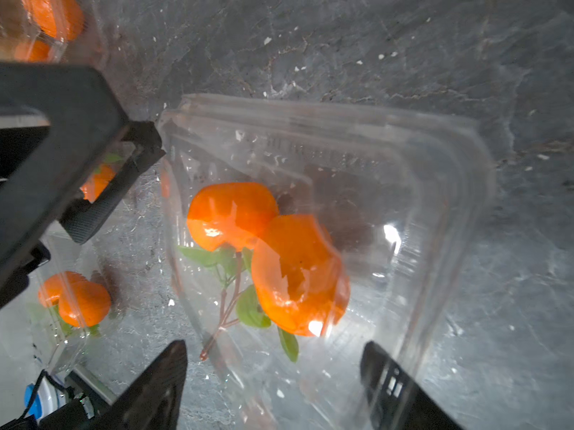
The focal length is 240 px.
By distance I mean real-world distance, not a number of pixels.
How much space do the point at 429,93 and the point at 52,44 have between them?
1.404 ft

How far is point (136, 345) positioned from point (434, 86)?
439 millimetres

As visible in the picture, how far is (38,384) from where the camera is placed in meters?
0.407

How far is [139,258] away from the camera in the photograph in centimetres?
31.6

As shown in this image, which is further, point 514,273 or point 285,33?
point 285,33

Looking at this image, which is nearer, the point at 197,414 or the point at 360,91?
the point at 360,91

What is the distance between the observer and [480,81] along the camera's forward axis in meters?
0.139

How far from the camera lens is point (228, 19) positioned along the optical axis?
21.4cm

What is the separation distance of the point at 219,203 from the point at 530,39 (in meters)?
0.189

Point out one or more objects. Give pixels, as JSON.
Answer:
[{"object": "leafy stems", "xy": [229, 297]}]

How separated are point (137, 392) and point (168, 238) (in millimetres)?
244

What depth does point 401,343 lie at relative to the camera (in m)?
0.170

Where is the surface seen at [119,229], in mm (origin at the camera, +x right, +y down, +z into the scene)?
(-240, 20, 334)

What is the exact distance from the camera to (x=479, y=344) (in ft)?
0.493

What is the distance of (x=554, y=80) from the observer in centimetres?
12.6

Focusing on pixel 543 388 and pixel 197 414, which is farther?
pixel 197 414

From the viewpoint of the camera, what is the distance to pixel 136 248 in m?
0.317

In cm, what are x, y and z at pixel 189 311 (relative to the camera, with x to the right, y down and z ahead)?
(-11.4, 10.5, 27.6)
